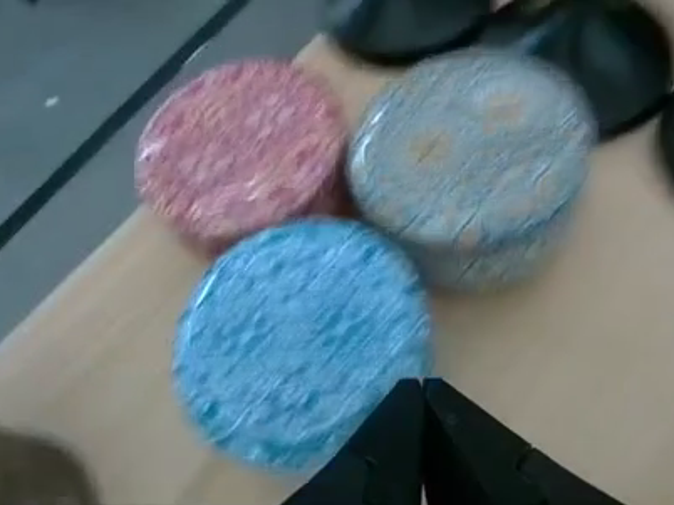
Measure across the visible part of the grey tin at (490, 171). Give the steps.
Real span ≈ 6.0 cm
Opposite edges: (375, 98), (563, 218)
Span in the image = √((563 - 375)² + (218 - 98)²) = 223 px
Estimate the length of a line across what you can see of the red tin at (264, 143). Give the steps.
Real span ≈ 6.1 cm
Opposite edges: (136, 185), (343, 119)
Span in the image = √((343 - 136)² + (185 - 119)²) = 217 px
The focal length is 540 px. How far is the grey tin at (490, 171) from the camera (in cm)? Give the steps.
Depth = focal length · real span / span in the image = 540 · 6.0 / 223 = 14.5 cm
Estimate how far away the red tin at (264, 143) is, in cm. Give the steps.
Depth = focal length · real span / span in the image = 540 · 6.1 / 217 = 15.2 cm
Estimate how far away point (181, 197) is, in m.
0.147
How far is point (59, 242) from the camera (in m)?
1.506
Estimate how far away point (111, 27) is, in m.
1.847
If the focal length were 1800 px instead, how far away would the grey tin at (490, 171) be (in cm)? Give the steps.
Depth = focal length · real span / span in the image = 1800 · 6.0 / 223 = 48.4 cm
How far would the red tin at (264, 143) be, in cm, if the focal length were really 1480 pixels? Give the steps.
Depth = focal length · real span / span in the image = 1480 · 6.1 / 217 = 41.6 cm
